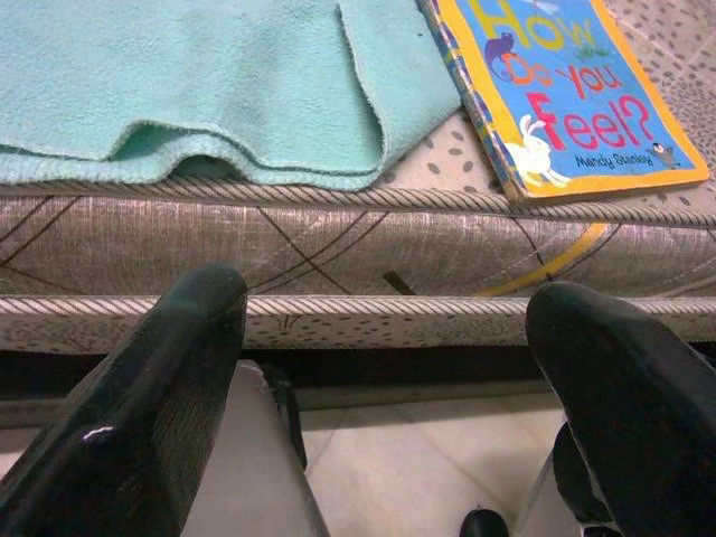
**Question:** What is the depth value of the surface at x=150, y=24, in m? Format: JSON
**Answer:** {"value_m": 0.237}

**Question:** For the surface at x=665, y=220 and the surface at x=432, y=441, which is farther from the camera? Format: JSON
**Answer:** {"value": "surface at x=432, y=441"}

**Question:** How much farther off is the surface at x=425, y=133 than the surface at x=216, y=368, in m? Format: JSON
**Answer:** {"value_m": 0.178}

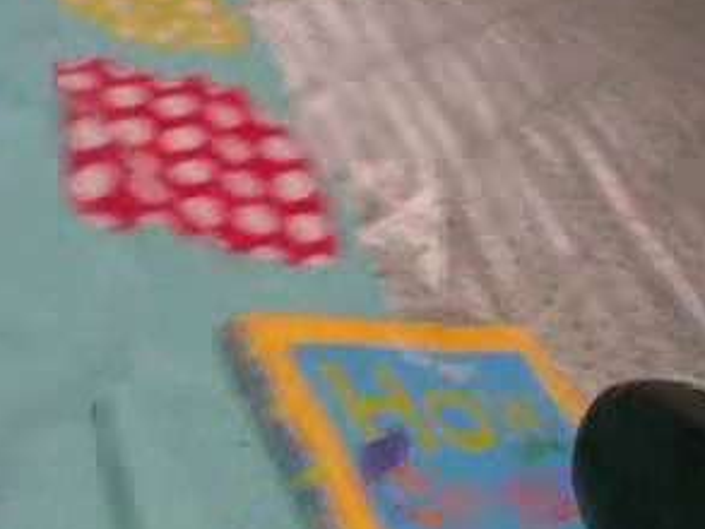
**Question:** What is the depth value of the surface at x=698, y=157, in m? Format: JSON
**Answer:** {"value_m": 0.804}

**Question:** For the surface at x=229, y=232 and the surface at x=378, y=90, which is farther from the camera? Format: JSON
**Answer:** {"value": "surface at x=378, y=90"}

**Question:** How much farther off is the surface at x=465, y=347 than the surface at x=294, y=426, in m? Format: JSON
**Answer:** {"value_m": 0.100}

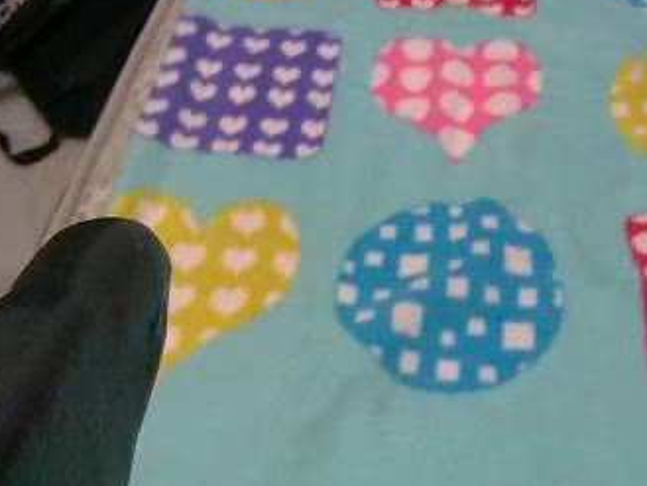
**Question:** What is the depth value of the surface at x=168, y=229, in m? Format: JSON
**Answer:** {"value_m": 0.495}

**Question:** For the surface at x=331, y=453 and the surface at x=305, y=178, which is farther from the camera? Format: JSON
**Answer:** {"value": "surface at x=305, y=178"}

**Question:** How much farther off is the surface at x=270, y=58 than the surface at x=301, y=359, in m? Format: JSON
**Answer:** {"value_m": 0.169}

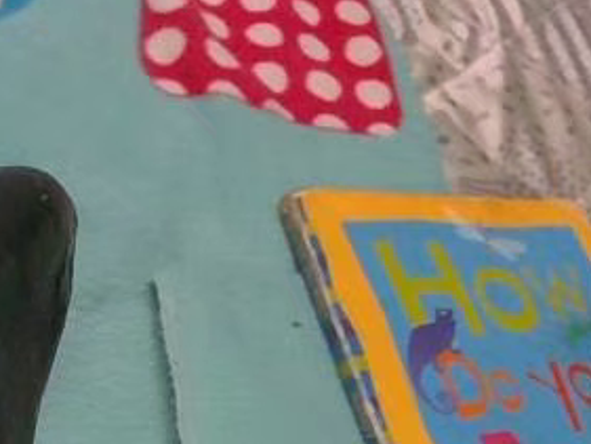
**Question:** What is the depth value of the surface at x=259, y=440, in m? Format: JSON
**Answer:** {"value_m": 0.278}

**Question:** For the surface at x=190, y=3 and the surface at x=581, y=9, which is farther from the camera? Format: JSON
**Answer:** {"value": "surface at x=581, y=9"}

